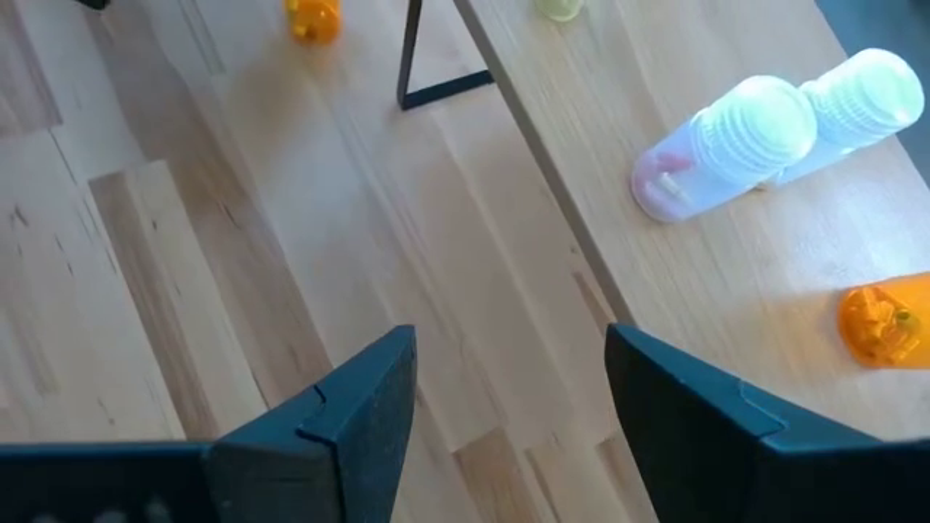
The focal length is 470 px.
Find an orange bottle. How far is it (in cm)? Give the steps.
Location: (311, 34)
Edges: (289, 21), (339, 21)
Span in pixels = 339 - 289 = 50 px
Real span ≈ 3.4 cm
Distance = focal length × real span / span in pixels = 470 × 3.4 / 50 = 32.0 cm
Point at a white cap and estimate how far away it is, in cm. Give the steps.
Location: (753, 135)
Edges: (731, 91), (774, 170)
Span in pixels = √((774 - 731)² + (170 - 91)²) = 90 px
Real span ≈ 3.0 cm
Distance = focal length × real span / span in pixels = 470 × 3.0 / 90 = 15.7 cm
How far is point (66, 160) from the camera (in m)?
0.285
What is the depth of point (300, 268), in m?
0.304
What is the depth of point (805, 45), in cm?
25.7
